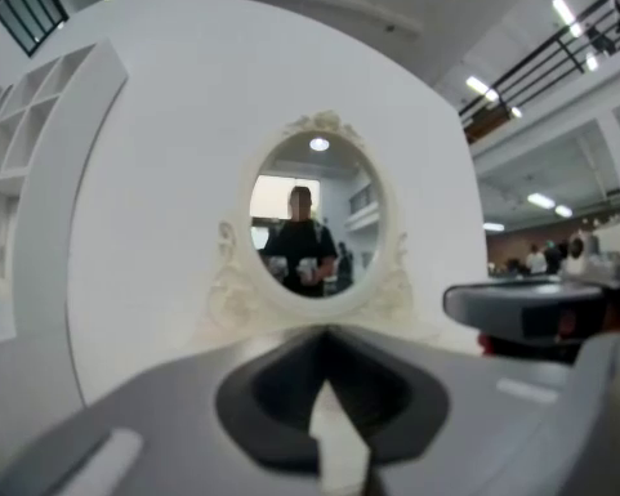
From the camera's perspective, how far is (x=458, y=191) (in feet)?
2.515

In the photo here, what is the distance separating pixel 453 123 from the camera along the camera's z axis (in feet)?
2.737

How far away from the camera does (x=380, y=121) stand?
69.2cm

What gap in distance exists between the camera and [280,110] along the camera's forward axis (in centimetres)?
60.2

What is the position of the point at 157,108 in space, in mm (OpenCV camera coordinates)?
(-601, -520, 534)

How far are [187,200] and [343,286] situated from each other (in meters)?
0.553

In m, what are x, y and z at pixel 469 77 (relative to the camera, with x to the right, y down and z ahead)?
(3.749, -3.950, 2.684)

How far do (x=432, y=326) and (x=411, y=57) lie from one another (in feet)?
16.427

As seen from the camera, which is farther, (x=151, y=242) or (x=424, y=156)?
(x=424, y=156)

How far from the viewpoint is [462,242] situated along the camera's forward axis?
0.741 meters

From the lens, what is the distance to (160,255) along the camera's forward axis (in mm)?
510

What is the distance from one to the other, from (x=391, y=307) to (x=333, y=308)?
0.204 meters

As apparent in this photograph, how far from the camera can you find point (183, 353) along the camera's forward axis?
48.5 cm

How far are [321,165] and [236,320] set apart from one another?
21.90 inches

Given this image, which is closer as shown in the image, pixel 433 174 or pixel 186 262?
pixel 186 262

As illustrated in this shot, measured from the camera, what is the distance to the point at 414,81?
80.2cm

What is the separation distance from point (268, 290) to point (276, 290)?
2.2 centimetres

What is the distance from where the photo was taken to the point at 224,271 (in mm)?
523

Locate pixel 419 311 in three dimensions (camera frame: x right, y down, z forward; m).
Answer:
(0.402, 0.242, 0.648)

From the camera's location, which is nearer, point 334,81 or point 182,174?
point 182,174

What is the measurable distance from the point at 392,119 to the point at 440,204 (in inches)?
17.26
